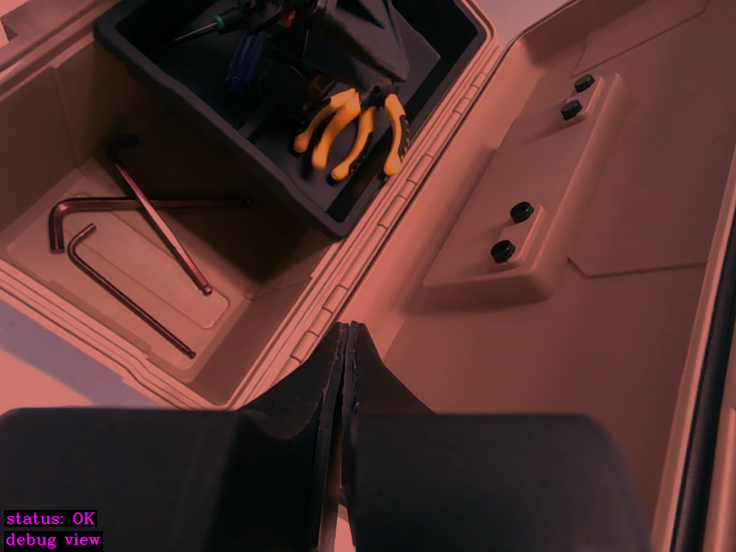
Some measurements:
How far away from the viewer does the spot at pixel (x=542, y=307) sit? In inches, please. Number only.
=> 8.7
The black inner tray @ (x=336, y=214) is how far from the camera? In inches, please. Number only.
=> 13.7
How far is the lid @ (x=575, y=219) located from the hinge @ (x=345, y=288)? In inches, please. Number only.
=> 5.9
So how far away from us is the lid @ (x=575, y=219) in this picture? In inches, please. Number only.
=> 9.4
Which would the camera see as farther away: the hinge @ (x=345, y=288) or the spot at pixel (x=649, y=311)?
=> hinge @ (x=345, y=288)
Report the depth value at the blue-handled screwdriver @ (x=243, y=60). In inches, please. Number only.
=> 13.9
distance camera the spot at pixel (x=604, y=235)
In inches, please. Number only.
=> 8.7
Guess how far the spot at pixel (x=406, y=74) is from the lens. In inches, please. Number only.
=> 11.8
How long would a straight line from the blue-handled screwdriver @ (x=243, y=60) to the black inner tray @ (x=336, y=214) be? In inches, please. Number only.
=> 5.7
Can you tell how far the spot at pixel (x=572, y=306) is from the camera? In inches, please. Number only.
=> 8.2
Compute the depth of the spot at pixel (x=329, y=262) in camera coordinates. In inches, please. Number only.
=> 12.7
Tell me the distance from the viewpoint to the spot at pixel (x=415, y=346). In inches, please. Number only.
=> 11.0
